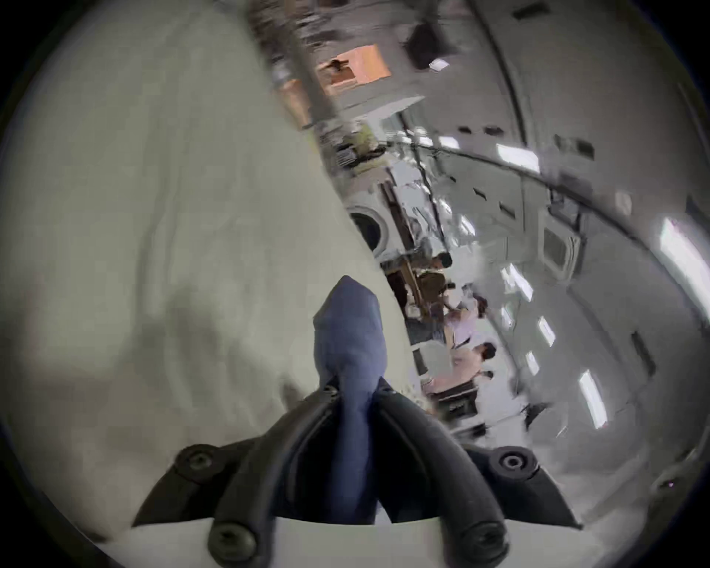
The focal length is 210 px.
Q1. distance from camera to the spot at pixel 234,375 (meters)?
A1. Its depth is about 0.176 meters.

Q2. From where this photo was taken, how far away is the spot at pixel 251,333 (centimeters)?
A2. The camera is 22.2 centimeters from the spot at pixel 251,333.

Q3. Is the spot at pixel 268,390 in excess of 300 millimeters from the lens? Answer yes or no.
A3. no

